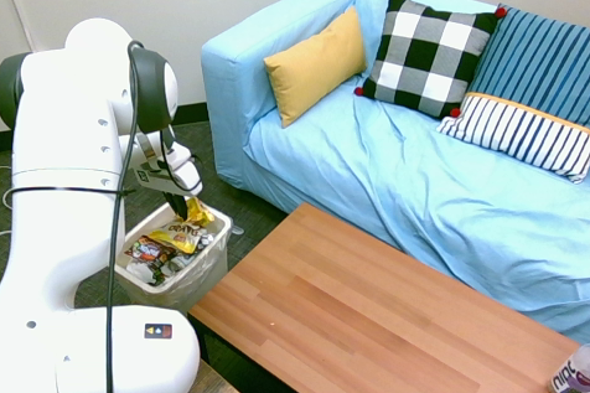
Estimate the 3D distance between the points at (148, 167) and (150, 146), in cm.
14.0
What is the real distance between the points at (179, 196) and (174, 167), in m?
0.129
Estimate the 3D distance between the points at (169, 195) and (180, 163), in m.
0.141
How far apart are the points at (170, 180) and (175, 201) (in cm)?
7.8
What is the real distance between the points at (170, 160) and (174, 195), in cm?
13.0
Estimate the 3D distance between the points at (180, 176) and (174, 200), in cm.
12.6
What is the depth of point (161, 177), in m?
1.151
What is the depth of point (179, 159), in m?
1.077
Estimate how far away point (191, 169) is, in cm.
110.0
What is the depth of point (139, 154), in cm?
97.8
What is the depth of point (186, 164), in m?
1.098
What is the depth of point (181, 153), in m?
1.088
